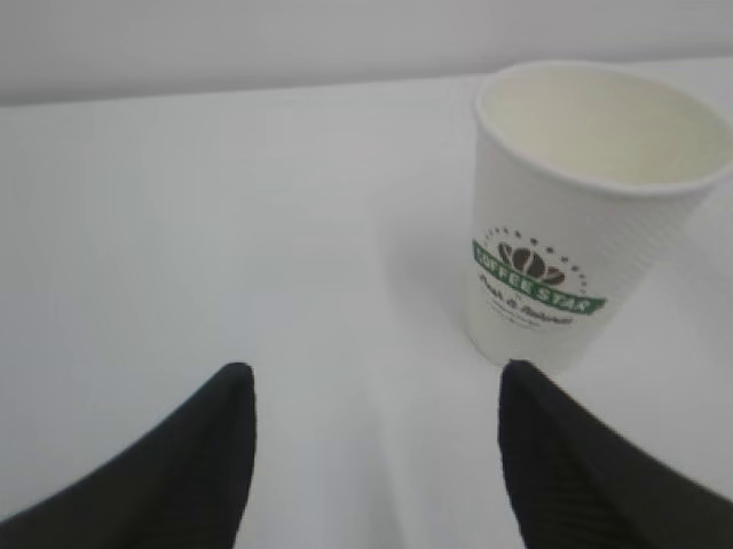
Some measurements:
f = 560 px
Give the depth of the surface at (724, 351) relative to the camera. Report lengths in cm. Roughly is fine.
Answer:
Relative to the camera, the surface at (724, 351) sits at a depth of 26 cm.
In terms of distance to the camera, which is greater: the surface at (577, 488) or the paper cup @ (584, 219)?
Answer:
Between the paper cup @ (584, 219) and the surface at (577, 488), the one that lies farther from the camera is the paper cup @ (584, 219).
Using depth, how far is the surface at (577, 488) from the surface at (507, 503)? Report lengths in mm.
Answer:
A string stretched from the surface at (577, 488) to the surface at (507, 503) would measure 141 mm.
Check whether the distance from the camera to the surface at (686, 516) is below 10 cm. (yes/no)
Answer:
Yes.
